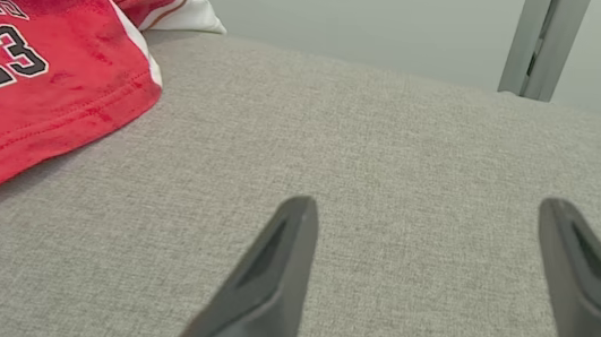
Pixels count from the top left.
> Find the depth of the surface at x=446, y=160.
Maybe 12.4 in.
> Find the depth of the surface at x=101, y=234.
Maybe 9.9 in.
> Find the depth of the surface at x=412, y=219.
Maybe 10.6 in.
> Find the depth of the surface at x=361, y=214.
Maybe 10.6 in.
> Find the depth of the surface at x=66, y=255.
Maybe 9.5 in.
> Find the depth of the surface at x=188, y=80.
Maybe 14.7 in.
